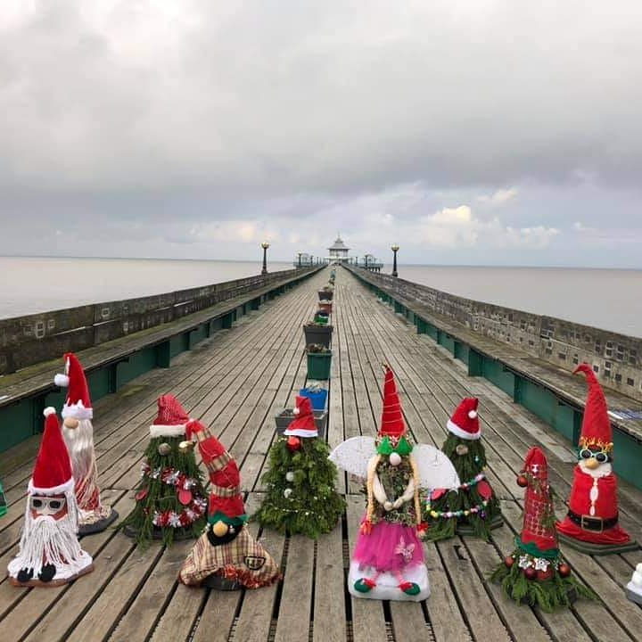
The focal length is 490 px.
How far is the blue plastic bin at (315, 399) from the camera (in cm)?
594.1
